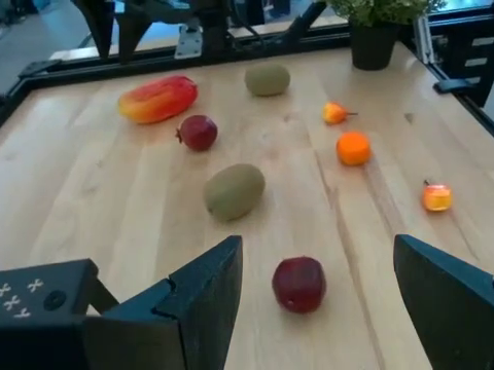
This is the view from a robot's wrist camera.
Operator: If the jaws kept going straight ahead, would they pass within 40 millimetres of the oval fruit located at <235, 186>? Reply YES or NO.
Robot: NO.
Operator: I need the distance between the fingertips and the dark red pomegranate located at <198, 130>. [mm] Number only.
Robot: 361
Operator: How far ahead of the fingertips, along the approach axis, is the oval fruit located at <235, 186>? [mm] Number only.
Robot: 226
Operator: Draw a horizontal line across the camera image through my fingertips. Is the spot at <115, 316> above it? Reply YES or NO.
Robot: NO.
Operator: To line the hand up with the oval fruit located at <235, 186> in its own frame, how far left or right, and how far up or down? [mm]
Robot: 64 to the left, then 60 down
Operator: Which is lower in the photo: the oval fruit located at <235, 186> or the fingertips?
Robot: The fingertips.
